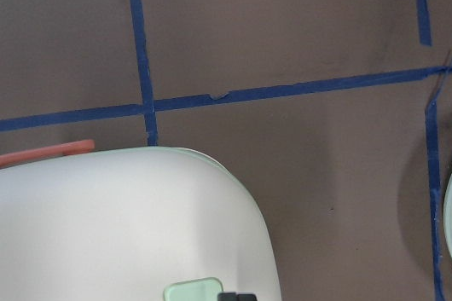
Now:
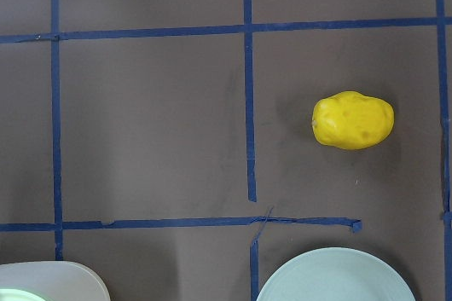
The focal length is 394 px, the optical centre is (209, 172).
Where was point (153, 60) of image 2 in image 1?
out of view
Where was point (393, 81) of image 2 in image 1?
out of view
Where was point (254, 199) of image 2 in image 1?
[428, 42]
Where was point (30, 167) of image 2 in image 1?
[98, 24]
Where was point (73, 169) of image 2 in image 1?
[163, 21]
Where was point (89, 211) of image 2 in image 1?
[190, 80]
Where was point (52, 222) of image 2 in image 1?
[139, 102]
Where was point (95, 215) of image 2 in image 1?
[201, 86]
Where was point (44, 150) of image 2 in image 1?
out of view
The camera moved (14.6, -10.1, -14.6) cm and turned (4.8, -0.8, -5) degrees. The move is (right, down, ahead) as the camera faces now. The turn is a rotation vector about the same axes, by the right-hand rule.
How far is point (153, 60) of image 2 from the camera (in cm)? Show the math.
Match in image 1: out of view, so can't triangulate
Estimated depth ≈ 49.3 cm
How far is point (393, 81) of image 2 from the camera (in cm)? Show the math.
Match in image 1: out of view, so can't triangulate
Estimated depth ≈ 48.4 cm
